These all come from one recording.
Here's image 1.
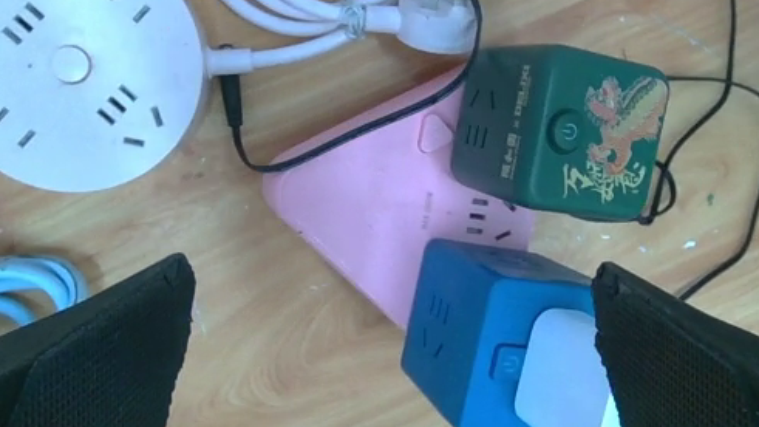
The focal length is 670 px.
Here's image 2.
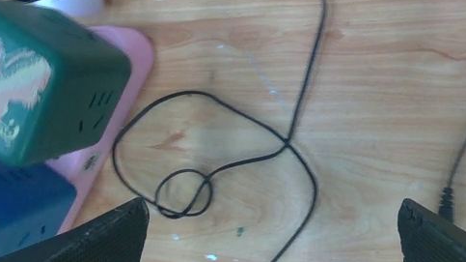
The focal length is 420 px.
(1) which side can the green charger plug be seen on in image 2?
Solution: left
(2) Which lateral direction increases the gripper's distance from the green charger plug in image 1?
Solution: left
